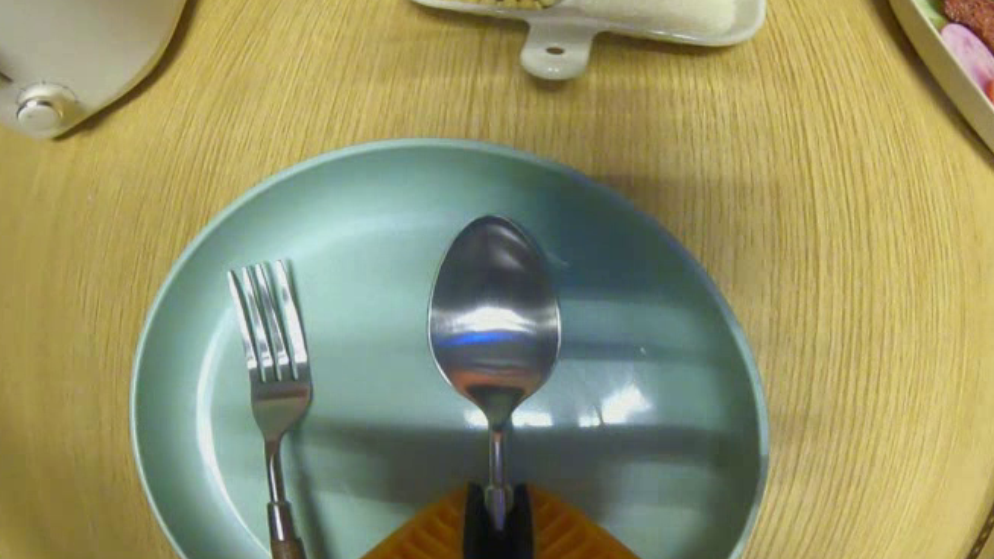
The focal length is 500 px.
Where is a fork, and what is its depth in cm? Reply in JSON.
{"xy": [262, 281], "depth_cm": 16.1}
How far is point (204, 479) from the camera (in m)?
0.153
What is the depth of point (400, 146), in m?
0.142
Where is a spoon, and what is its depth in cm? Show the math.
Position in the image: (491, 307)
Edge pixels: (453, 386), (558, 351)
Apparent span = √((558 − 453)² + (386 − 351)²) = 111 px
Real span ≈ 3.3 cm
Depth = focal length × real span ÷ apparent span = 500 × 3.3 ÷ 111 = 14.9 cm
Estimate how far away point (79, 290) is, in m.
0.189
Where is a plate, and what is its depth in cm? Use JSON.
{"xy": [640, 429], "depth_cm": 14.7}
